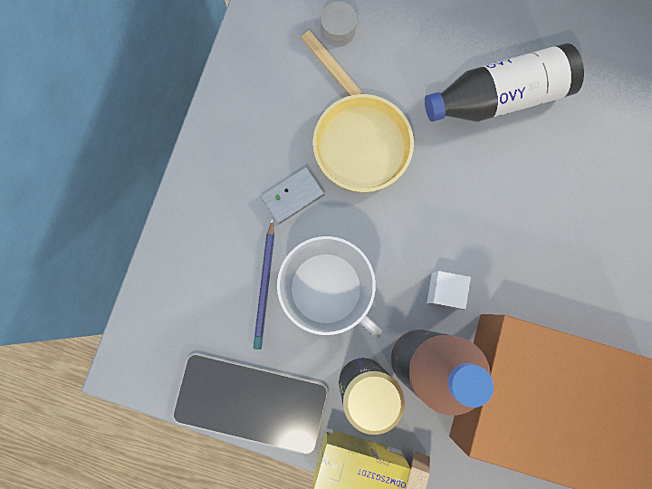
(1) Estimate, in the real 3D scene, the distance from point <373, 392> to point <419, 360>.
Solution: Around 49 mm
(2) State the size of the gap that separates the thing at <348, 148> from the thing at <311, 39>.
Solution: Around 3 mm
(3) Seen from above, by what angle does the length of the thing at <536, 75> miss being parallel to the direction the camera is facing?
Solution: Around 71°
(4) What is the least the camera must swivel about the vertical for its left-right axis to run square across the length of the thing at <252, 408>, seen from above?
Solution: Around 79°
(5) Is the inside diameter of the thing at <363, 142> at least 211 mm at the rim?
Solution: No
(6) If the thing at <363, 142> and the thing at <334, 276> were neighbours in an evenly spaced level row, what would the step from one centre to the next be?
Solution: Around 170 mm
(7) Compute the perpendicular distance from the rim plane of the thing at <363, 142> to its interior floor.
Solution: Around 17 mm
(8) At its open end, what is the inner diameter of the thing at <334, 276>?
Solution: Around 90 mm
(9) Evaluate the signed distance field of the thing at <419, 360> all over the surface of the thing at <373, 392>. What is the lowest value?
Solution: Around 10 mm
